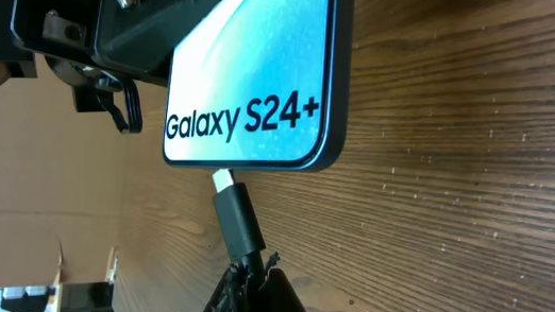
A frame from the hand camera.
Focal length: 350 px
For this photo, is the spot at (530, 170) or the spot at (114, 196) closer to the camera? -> the spot at (530, 170)
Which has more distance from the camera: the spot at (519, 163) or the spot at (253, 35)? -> the spot at (519, 163)
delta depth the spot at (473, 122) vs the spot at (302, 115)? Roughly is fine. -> 9 cm
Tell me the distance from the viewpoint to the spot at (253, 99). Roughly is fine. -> 9 cm
